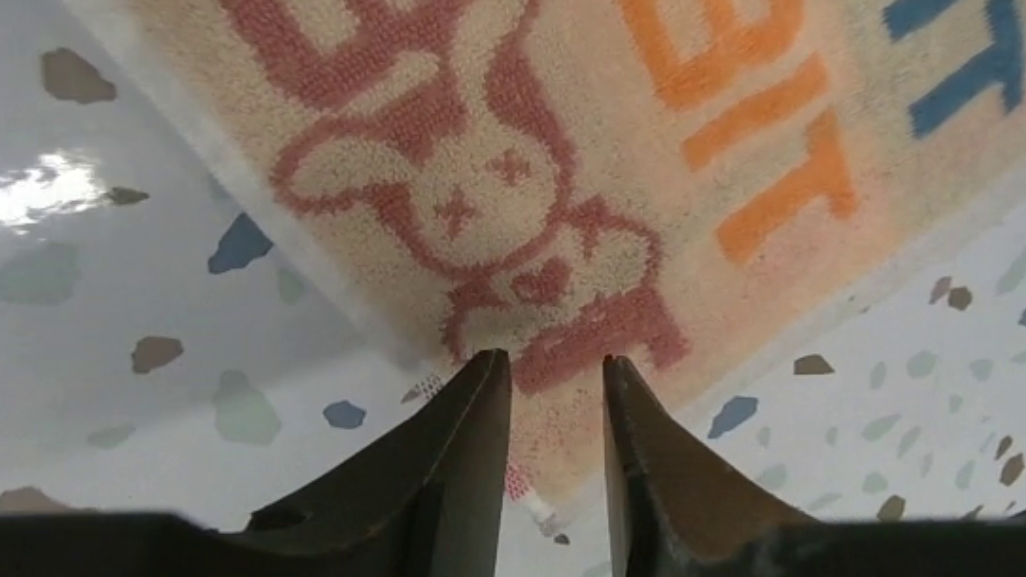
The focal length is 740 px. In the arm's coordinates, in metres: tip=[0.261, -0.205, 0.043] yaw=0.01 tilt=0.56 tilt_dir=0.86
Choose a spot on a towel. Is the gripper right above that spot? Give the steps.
Towel: at (584, 72)
Spot straight below the gripper: (514, 306)
Offset right in the image ~ 0.017 m
Offset up in the image ~ 0.053 m
Image right, in the arm's axes = (cos(yaw), sin(yaw)) = (cos(0.01), sin(0.01)) = (1.000, 0.010)
Image up, in the arm's axes = (-sin(yaw), cos(yaw)) = (-0.010, 1.000)
Move = offset right * image right + offset up * image up = 0.017 * (1.000, 0.010) + 0.053 * (-0.010, 1.000) = (0.016, 0.053) m
New position = tip + move = (0.261, -0.205) + (0.016, 0.053) = (0.277, -0.152) m
Distance to move = sqrt(0.016**2 + 0.053**2) = 0.055 m
Lined up (within 0.02 m)? 0.055 >= 0.02, so no
